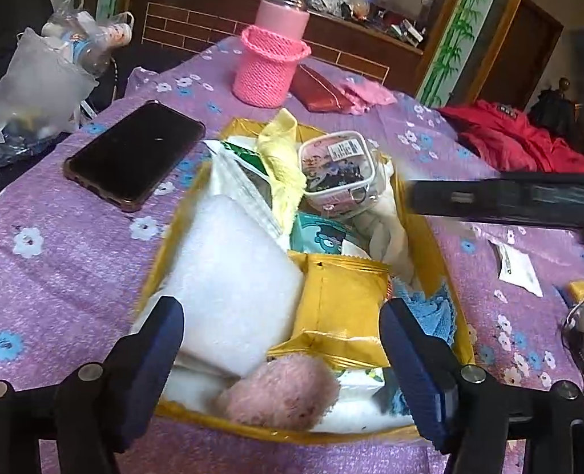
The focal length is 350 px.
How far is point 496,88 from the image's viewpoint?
3.755m

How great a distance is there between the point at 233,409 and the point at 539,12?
16.985 ft

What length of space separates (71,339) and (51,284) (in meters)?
0.041

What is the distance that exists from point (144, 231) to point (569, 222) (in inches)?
10.08

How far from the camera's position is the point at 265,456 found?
15.8 cm

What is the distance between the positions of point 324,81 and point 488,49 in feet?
3.375

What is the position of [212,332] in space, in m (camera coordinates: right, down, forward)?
(-0.032, 0.040, 0.138)

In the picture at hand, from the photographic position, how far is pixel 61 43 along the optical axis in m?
0.750

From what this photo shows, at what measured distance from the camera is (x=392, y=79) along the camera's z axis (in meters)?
1.195

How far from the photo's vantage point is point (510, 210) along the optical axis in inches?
4.96

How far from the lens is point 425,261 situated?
0.862 feet

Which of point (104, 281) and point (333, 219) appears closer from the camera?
point (104, 281)

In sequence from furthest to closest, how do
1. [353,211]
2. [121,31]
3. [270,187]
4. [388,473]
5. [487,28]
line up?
[487,28] → [121,31] → [353,211] → [270,187] → [388,473]

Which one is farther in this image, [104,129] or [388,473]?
[104,129]

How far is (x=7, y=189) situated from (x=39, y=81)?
2.041 ft

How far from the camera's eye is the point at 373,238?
0.909ft

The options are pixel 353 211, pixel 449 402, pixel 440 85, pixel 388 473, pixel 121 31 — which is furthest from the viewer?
pixel 440 85

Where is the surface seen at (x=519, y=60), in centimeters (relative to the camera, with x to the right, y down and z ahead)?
(302.9, -223.5, 346.9)

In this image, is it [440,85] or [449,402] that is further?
[440,85]

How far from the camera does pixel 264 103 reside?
0.451 m

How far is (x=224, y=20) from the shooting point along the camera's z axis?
107.9 centimetres

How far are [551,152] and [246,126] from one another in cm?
68.1

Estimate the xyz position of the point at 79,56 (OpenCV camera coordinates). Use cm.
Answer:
(-63.2, -52.5, 80.1)
